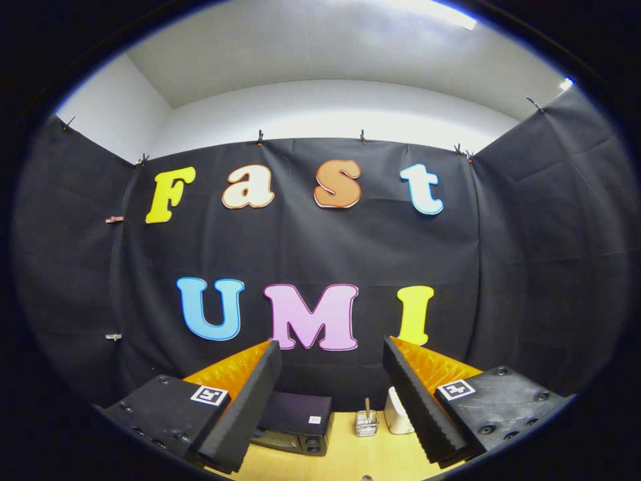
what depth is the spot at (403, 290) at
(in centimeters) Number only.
75.9

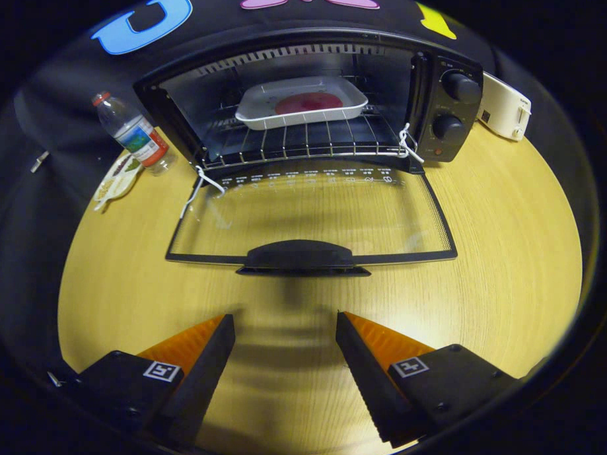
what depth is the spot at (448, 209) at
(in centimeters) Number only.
21.5

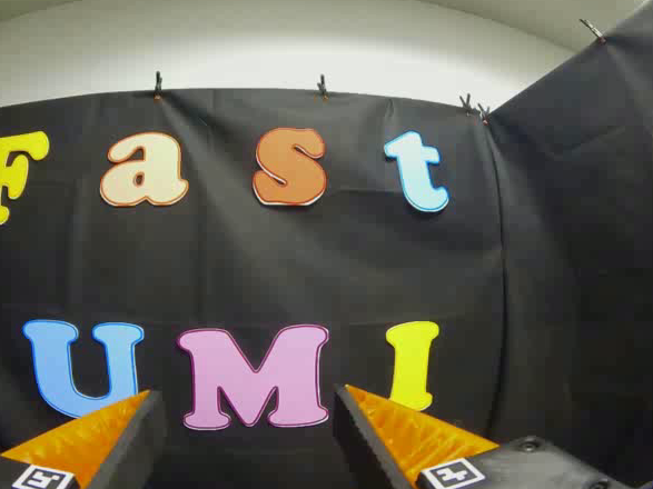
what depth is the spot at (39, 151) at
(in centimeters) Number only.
66.4

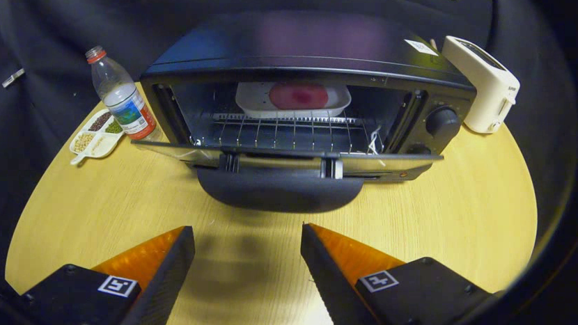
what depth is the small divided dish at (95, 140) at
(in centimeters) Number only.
35.7

